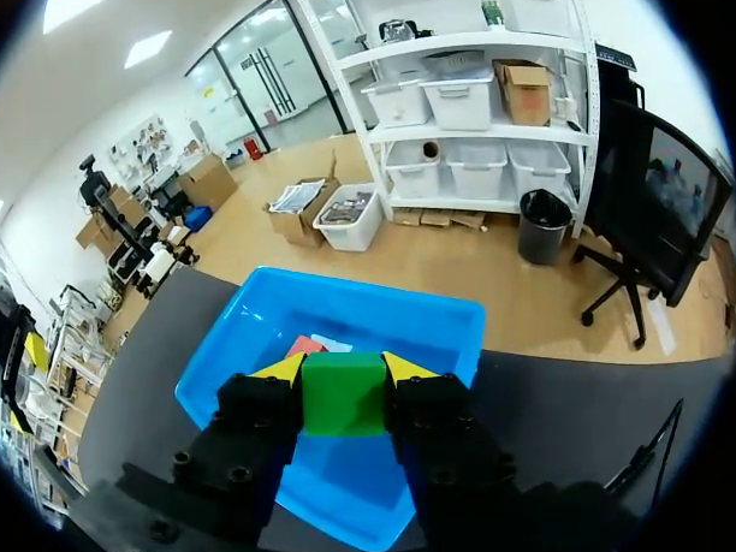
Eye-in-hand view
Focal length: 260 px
**Question:** From the camera's point of view, is the box seen at (456, 326) more than 0.2 feet away? Answer yes or no. Answer "unknown" if you can't see it.
**Answer:** yes

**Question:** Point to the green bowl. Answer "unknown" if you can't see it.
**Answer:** unknown

**Question:** Point (322, 476) and the green cube: which one is nearer to the camera? Answer "unknown" if you can't see it.
**Answer:** the green cube

**Question:** Give the pixel coordinates of the red cube. Answer "unknown" if you can't see it.
**Answer:** (304, 345)

